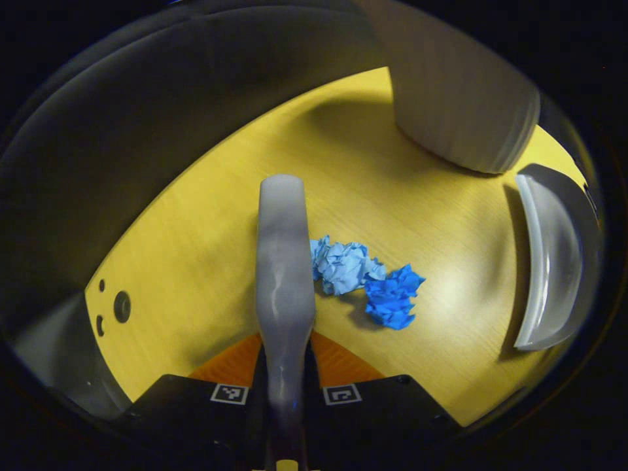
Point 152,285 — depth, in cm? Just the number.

20.1

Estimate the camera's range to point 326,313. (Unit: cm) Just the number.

15.8

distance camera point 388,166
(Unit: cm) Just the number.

21.3

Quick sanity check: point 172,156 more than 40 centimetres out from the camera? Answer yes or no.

No.

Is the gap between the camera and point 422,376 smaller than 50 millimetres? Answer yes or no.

No.

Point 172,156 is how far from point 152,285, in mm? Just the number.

219

